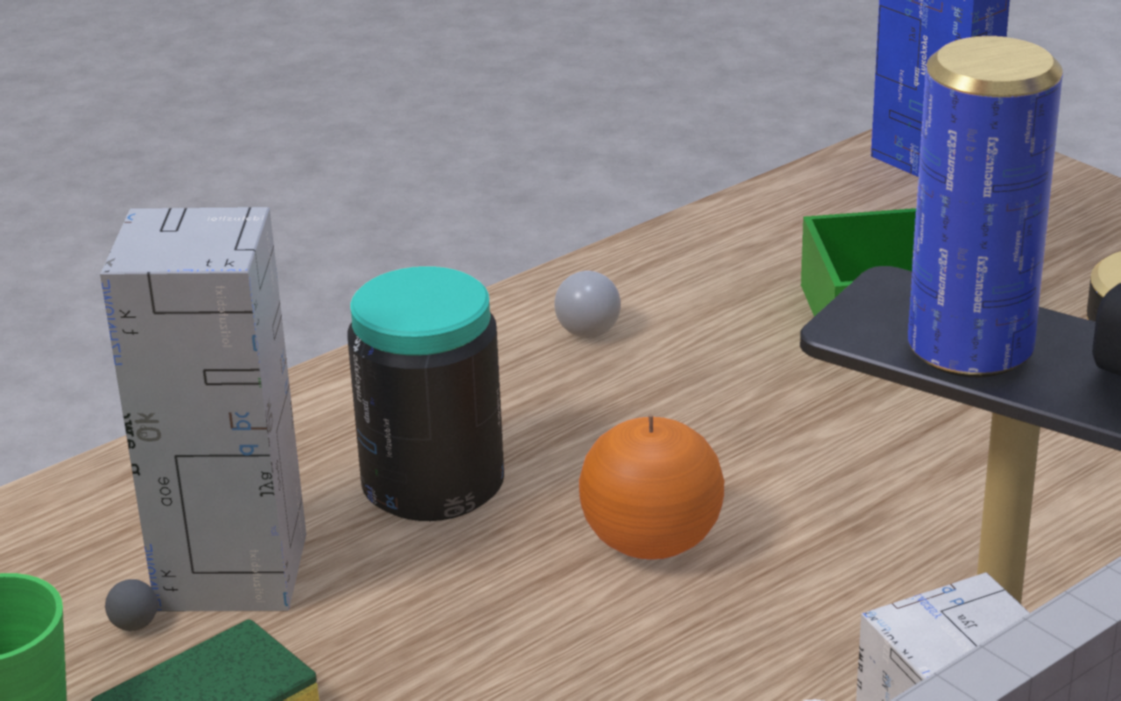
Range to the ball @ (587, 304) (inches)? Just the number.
51.2
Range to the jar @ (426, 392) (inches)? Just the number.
43.7
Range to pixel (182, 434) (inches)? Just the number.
40.8
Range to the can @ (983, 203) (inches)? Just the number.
32.3
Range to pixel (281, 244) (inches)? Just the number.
118.5
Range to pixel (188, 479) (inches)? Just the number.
41.4
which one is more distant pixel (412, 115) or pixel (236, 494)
pixel (412, 115)
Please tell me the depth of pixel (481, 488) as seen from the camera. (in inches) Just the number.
45.5
